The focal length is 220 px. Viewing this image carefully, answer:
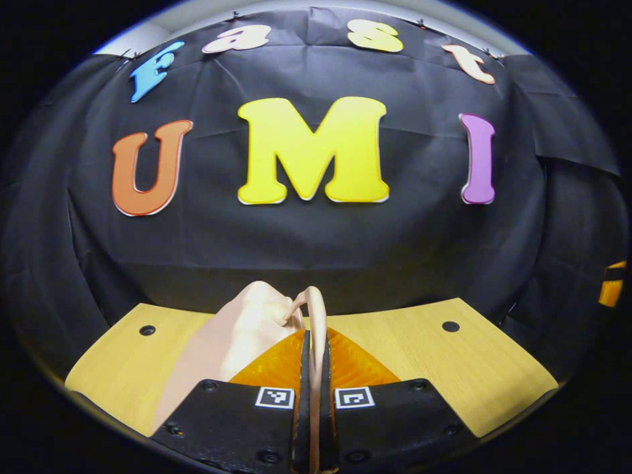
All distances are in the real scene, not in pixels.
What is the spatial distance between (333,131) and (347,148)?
0.183 feet

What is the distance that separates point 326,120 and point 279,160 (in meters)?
0.150

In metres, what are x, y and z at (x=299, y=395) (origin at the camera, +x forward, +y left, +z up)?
(0.064, 0.007, -0.074)

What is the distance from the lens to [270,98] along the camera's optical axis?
392 millimetres

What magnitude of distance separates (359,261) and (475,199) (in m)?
0.374

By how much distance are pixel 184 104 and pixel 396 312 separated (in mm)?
895

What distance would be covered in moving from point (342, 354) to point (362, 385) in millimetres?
32

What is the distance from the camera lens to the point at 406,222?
1.495 feet

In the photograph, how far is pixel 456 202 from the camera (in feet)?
1.464

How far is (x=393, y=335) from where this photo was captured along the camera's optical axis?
0.438m

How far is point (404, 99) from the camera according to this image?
394 millimetres

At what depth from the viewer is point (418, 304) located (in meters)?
0.518

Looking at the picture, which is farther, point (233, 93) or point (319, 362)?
point (233, 93)

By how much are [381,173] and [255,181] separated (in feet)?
0.903

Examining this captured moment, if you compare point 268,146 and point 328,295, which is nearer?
point 268,146

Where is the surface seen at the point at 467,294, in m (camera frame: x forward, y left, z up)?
(0.511, -0.470, -0.201)

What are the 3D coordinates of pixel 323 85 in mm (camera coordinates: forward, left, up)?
(388, -15, 420)

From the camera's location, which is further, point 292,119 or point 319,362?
point 292,119

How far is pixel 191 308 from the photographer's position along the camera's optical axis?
49.7 centimetres

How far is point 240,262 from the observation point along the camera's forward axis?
465mm

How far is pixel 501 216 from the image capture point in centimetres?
45.3
